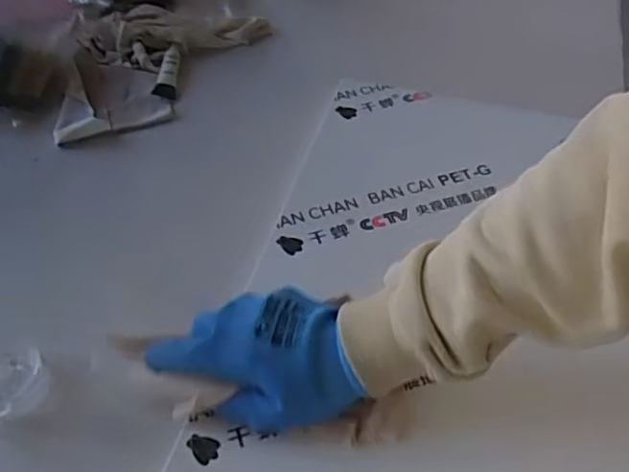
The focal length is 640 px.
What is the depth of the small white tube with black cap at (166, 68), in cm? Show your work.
Opposite edges: (176, 45), (159, 96)
Physical size: about 6.3 cm
Size in the image = sqrt((176 - 159)^2 + (96 - 45)^2) = 54 px
Depth = focal length * physical size / size in the image = 640 * 6.3 / 54 = 74.7 cm
